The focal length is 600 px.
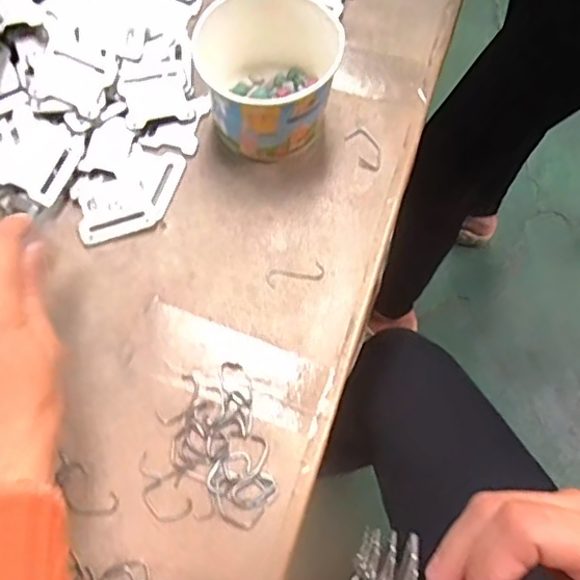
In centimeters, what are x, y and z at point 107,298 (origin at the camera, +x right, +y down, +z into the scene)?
(-11.8, 0.6, 39.1)

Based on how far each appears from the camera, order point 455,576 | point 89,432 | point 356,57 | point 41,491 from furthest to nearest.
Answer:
point 356,57, point 89,432, point 41,491, point 455,576

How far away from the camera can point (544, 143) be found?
134.6 centimetres

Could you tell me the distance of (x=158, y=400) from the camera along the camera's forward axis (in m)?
0.367

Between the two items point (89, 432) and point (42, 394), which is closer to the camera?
point (42, 394)

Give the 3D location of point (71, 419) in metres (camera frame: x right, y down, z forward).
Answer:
(-0.132, 0.078, 0.364)

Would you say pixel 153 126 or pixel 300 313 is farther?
pixel 153 126

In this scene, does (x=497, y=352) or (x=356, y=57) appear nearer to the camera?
(x=356, y=57)

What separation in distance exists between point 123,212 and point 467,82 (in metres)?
0.492

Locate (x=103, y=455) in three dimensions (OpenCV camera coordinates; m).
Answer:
(-0.111, 0.098, 0.357)

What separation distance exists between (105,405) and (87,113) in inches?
7.94

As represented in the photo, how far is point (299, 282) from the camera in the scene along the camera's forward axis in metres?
0.399

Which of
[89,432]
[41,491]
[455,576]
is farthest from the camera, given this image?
[89,432]

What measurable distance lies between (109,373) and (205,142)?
177mm

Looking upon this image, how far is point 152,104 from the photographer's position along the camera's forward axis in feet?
1.410

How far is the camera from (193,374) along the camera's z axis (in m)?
0.372

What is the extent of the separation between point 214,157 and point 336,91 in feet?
0.345

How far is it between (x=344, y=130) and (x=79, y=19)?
0.208m

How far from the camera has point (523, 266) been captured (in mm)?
1246

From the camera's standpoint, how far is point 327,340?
1.260 ft

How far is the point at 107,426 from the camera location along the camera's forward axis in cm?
36.3

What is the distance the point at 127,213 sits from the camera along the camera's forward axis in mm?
409

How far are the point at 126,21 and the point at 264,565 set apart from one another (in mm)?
385
